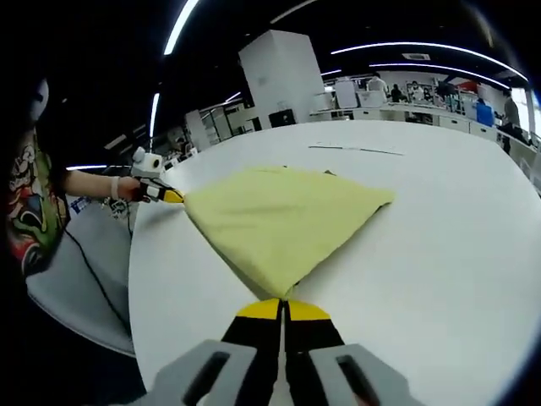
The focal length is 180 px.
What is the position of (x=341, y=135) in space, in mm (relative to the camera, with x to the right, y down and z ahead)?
(226, -296, 589)

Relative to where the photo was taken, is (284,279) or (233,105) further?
(233,105)

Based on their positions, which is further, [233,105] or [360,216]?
[233,105]

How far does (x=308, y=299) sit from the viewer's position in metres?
0.130

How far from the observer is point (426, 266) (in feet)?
0.376

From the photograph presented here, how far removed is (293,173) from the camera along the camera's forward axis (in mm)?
325

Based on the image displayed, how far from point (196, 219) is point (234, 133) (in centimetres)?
602.2

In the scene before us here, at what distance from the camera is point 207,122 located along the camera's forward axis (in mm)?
5045

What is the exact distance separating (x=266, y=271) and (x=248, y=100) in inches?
148.14

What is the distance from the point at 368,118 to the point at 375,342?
2.385 m

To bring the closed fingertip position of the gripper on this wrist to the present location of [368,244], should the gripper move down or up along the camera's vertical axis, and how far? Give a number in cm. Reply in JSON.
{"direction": "up", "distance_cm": 2.7}

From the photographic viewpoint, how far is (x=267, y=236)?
189mm

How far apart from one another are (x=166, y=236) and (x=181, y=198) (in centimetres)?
11.5

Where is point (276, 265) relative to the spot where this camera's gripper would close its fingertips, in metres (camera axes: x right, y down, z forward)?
(-0.015, -0.012, 0.022)

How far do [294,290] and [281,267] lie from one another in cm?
2.2

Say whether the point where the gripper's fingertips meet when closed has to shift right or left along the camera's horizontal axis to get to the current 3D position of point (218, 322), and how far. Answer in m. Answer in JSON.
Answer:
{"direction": "left", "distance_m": 0.066}

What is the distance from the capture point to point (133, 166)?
31.4 cm

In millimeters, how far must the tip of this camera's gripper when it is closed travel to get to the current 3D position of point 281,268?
23

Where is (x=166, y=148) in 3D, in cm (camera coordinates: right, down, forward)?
(-378.5, -220.2, 466.7)

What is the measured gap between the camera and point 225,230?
0.223 metres

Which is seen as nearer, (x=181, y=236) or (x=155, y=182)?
(x=181, y=236)

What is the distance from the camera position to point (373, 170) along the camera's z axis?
0.291 m

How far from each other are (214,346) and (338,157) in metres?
0.415

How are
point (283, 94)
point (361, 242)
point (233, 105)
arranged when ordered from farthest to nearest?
point (233, 105) → point (283, 94) → point (361, 242)

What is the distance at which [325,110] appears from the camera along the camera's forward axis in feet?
7.359

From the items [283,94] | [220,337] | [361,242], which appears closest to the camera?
[220,337]

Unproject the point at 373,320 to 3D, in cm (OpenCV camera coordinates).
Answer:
(6.6, 7.5, 9.9)
